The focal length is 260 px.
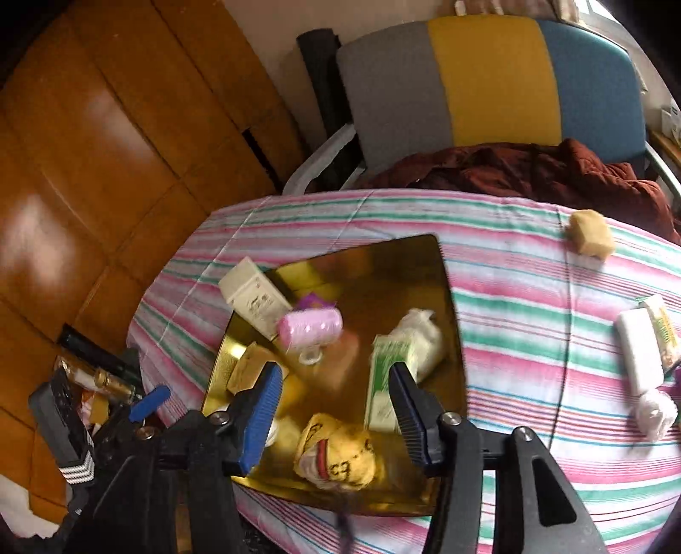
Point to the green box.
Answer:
[383, 375]

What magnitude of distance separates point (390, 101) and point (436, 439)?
37.92 inches

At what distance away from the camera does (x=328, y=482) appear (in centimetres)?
17.2

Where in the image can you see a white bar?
(636, 353)

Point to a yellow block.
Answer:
(589, 232)

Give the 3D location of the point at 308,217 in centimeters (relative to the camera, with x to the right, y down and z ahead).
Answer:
(-5.7, -15.6, 52.5)

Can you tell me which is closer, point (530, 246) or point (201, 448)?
point (201, 448)

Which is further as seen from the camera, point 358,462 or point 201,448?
point 358,462

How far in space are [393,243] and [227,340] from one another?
0.832 ft

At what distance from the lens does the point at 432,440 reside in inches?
2.82

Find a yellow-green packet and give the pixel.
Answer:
(662, 328)

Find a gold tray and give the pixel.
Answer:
(438, 255)

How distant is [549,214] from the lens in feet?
0.889

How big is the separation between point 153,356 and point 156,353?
14mm

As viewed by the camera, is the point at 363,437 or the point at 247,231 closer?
the point at 363,437

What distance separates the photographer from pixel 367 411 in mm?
198

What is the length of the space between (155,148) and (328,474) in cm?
109.7

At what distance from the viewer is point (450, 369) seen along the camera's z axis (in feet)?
0.738

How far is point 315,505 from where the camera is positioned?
0.154m

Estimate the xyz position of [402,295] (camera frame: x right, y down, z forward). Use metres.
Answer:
(0.080, 0.003, 0.310)

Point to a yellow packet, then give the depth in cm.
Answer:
(336, 456), 17.4 cm

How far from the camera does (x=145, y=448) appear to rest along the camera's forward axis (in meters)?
0.062

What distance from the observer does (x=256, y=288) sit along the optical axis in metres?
0.295
